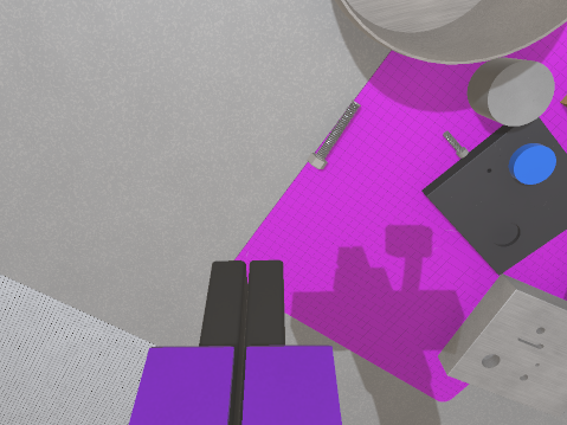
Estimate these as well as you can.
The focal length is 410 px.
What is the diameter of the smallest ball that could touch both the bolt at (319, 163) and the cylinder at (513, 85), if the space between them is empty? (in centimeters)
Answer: 9.5cm
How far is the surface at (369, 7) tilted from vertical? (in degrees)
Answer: 90 degrees
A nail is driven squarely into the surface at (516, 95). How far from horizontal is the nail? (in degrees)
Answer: 90 degrees
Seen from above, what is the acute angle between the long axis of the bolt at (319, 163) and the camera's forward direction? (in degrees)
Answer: 33 degrees
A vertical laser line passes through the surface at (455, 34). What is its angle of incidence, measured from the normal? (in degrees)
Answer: 76 degrees
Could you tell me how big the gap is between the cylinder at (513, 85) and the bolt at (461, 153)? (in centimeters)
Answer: 2.8cm
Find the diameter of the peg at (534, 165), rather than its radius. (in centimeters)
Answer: 3.6cm
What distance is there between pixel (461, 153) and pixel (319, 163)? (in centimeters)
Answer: 13.0cm
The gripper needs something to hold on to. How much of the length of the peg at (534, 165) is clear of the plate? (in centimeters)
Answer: 0.9cm
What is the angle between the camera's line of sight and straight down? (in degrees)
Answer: 24 degrees
